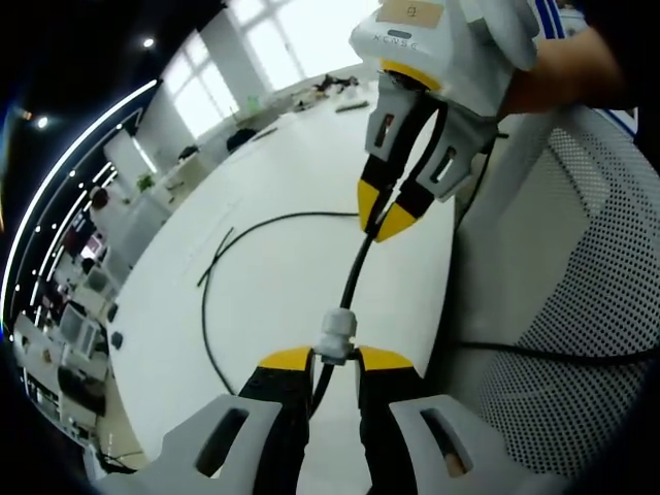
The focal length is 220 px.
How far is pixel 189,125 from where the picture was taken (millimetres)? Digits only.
2794
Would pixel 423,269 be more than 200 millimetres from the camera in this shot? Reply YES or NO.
YES
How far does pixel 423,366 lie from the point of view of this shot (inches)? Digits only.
7.6
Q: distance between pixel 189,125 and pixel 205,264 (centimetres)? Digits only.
396.3
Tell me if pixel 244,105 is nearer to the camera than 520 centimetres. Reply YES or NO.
YES
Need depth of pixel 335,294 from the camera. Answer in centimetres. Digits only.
29.1
